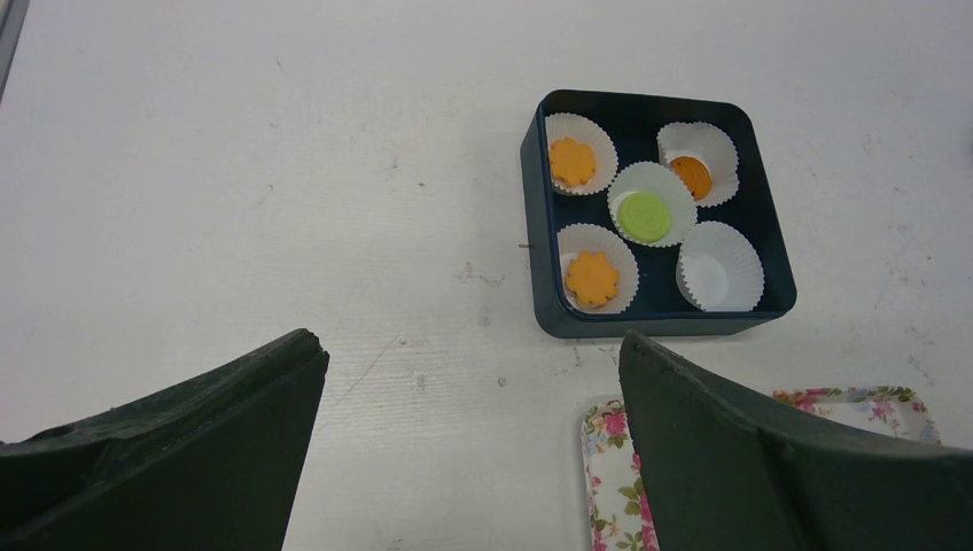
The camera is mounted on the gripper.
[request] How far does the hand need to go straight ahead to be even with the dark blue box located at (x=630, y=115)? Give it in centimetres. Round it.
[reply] 29 cm
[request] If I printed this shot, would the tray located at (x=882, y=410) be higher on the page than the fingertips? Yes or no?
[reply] no
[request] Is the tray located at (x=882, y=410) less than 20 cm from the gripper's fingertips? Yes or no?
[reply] no
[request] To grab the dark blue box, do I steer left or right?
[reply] right
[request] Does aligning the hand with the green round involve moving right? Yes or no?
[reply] yes
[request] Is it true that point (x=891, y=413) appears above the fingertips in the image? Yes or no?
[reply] no
